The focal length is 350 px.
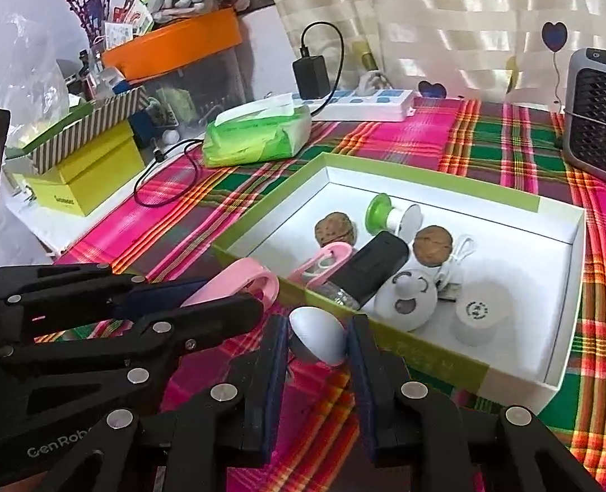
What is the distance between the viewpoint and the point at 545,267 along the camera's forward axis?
0.652 ft

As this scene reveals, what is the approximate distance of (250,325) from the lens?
5.69 inches

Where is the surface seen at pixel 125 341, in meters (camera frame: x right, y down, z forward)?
(-0.060, 0.033, 0.103)

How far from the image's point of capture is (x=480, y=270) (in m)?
0.214

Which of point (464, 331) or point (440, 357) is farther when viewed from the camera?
point (464, 331)

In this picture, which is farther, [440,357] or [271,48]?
[271,48]

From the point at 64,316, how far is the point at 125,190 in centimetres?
41.3

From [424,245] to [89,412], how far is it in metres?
0.207

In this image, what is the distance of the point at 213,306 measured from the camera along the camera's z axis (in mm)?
133

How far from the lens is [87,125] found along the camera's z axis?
407 mm

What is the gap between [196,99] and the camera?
0.564m

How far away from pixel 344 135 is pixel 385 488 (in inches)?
15.41

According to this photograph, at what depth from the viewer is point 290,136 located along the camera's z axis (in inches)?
15.19

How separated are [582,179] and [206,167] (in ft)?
1.479

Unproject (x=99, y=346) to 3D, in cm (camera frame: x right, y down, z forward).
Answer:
(-6.8, 3.4, 9.8)

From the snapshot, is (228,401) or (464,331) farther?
(464,331)

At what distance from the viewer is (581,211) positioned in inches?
7.24

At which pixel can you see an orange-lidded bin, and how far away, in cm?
[172,42], 45.8 cm
